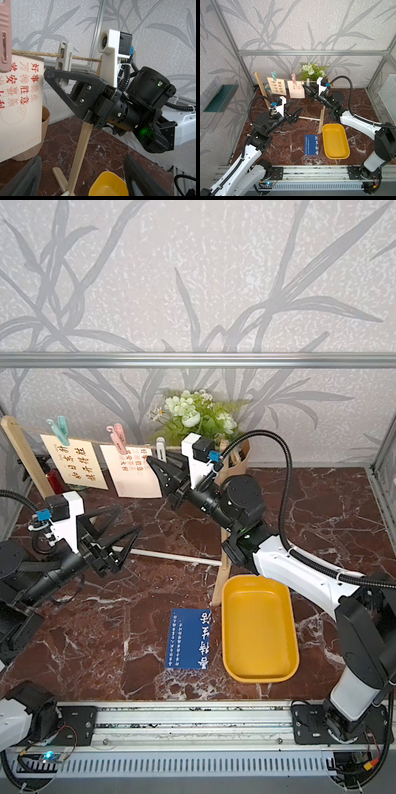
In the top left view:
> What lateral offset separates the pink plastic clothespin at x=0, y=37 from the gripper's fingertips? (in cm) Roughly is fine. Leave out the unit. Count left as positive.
+9
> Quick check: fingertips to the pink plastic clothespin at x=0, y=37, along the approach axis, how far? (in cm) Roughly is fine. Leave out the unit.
7
